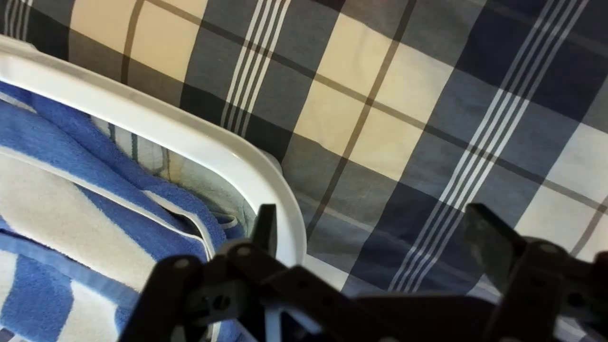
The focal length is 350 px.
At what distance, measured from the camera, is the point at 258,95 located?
45.7 centimetres

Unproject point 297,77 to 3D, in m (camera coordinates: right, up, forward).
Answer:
(-0.012, 0.123, 0.448)

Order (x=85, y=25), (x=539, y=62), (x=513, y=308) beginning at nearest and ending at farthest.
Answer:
1. (x=513, y=308)
2. (x=539, y=62)
3. (x=85, y=25)

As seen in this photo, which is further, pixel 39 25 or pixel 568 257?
pixel 39 25

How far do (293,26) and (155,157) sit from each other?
0.252m

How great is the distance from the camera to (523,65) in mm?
424

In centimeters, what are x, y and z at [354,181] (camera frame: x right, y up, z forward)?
(6.6, -1.1, 47.1)

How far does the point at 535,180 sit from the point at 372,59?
0.259 meters

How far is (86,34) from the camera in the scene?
461mm

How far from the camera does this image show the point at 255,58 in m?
0.448

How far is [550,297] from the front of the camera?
87 mm

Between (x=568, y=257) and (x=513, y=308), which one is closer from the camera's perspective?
(x=513, y=308)

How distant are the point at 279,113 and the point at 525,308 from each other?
0.403m

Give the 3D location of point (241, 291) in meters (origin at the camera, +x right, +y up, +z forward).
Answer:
(-0.021, -0.038, 0.112)

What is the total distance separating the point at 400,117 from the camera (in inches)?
17.69

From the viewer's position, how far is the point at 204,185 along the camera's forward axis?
0.464m

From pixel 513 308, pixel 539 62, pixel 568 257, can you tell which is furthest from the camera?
pixel 539 62

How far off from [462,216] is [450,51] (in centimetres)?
21.3

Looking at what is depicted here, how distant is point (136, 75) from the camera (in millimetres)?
465

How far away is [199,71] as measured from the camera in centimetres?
45.8

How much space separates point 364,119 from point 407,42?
0.352ft

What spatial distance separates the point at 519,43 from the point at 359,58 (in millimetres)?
191

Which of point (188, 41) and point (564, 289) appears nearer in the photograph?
point (564, 289)
